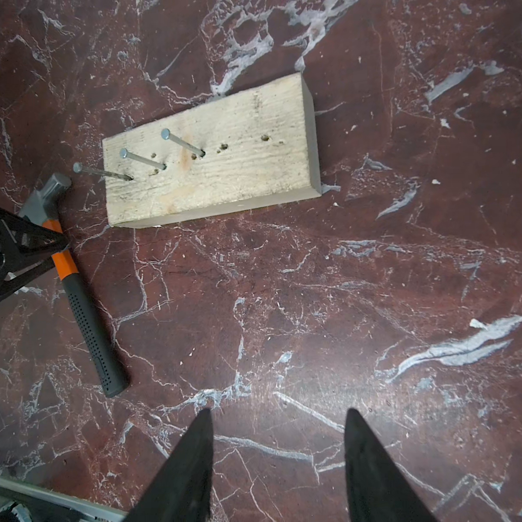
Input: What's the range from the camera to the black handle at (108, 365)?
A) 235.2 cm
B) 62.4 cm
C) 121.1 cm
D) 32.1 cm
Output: D)
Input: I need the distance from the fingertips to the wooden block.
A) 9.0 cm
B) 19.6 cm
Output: B)
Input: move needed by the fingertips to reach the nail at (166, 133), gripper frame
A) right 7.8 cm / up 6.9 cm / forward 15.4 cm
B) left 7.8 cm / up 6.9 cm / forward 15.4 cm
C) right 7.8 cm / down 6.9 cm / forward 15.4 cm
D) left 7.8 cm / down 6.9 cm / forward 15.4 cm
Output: B)
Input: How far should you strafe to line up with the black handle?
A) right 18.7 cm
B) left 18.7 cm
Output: B)
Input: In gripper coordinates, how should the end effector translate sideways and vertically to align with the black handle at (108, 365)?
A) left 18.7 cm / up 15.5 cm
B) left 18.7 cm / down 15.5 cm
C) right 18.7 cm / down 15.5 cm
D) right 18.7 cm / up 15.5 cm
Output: B)
